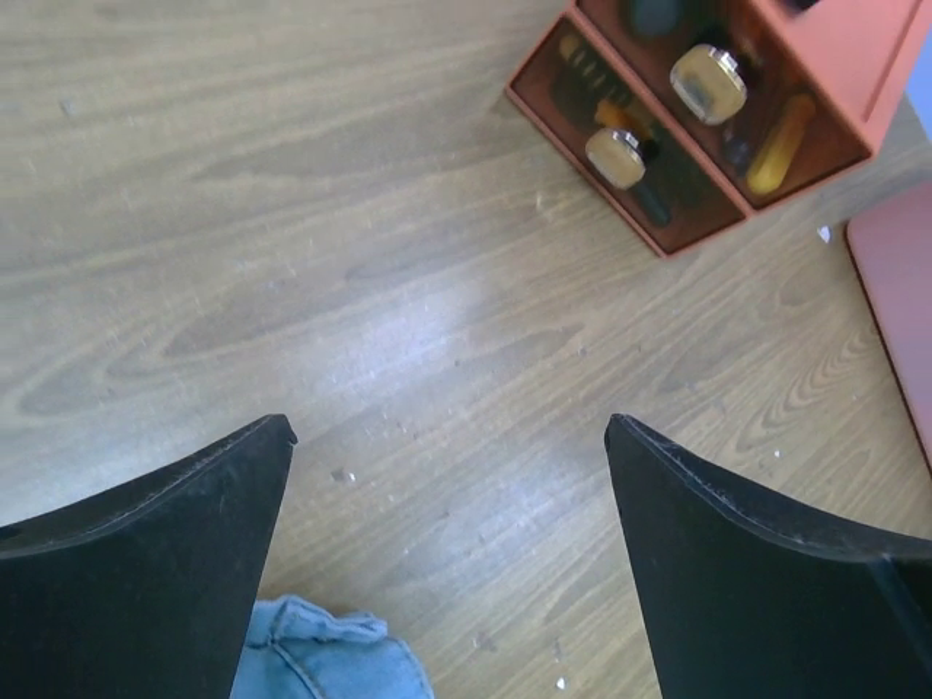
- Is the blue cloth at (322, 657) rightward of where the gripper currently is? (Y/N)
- N
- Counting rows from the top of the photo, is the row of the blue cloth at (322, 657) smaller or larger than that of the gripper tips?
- larger
